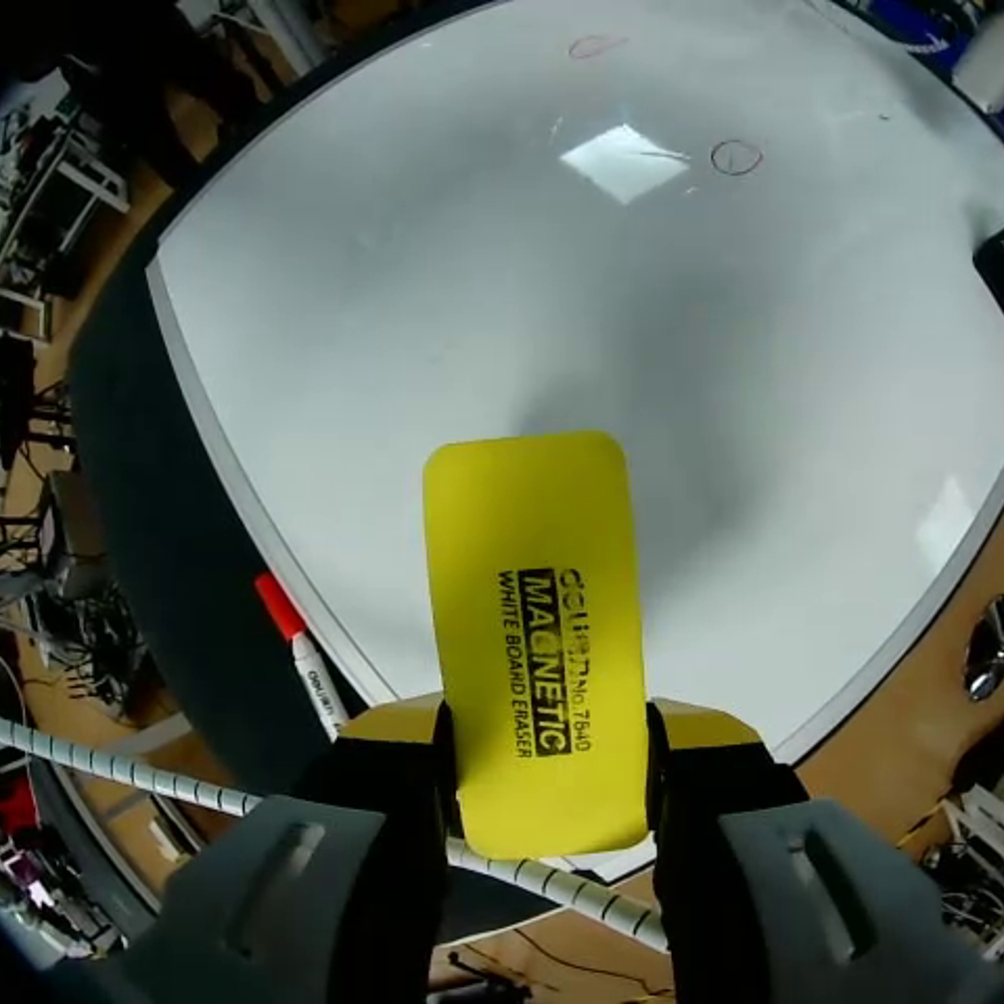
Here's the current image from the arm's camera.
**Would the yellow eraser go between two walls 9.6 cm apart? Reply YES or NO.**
YES

